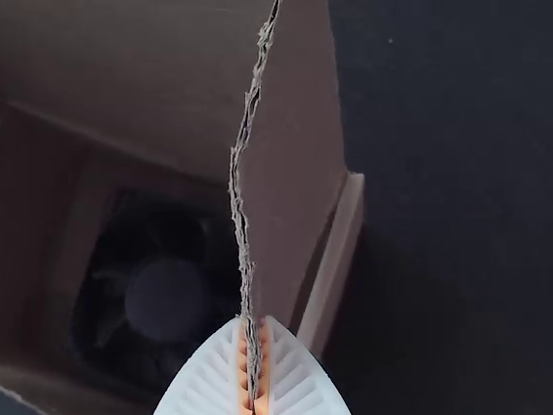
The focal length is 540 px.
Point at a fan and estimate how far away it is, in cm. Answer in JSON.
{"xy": [160, 287], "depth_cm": 24.6}
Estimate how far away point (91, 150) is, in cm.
29.5
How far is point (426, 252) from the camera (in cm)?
26.3
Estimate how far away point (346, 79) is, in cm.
28.9
